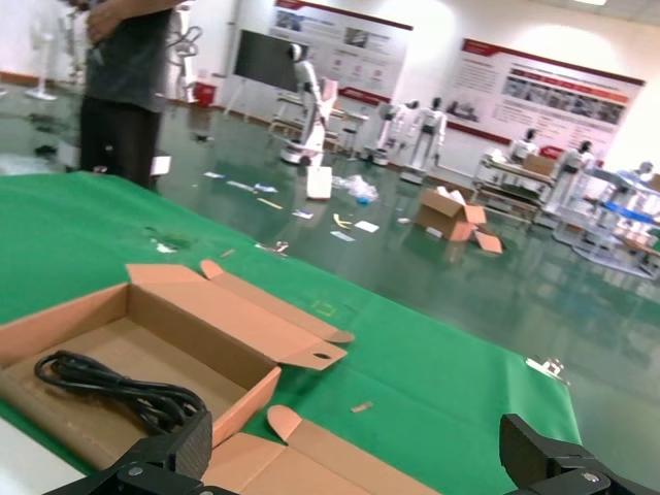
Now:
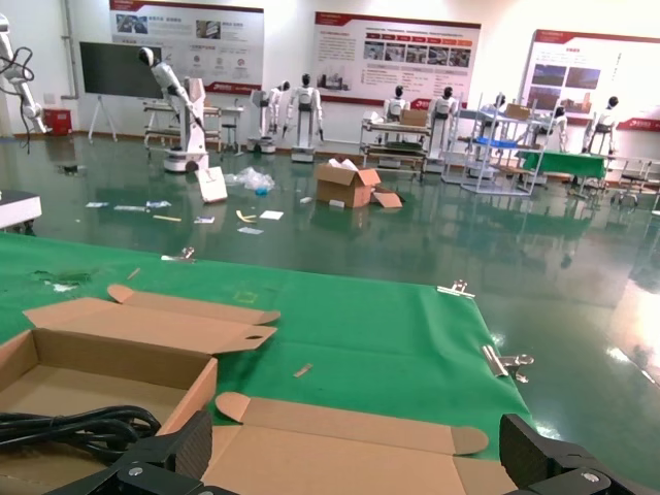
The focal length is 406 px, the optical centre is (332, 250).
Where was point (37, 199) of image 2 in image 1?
[168, 158]
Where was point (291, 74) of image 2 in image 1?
[423, 94]
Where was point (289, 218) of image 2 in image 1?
[382, 233]
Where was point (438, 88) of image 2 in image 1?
[575, 139]
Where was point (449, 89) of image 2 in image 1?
[587, 143]
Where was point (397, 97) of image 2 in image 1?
[526, 140]
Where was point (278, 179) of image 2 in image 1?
[382, 193]
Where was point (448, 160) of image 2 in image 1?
[564, 217]
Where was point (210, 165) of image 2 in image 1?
[322, 164]
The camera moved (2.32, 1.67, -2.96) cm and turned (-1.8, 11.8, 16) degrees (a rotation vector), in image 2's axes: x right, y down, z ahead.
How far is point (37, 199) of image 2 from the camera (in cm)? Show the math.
In image 1: (168, 158)
Lens distortion: small
With the camera's turn undone = (168, 158) rotated by (1.8, -11.8, -16) degrees = (35, 200)
Parallax in x = 35 - 37 = -2 px, too small to triangulate
Depth by eye ~ 293.2 cm
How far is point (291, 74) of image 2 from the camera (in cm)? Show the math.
In image 1: (423, 94)
Lens distortion: small
With the camera's turn undone = (423, 94) rotated by (1.8, -11.8, -16) degrees = (292, 74)
Parallax in x = 292 - 291 = 1 px, too small to triangulate
Depth by eye ~ 612.0 cm
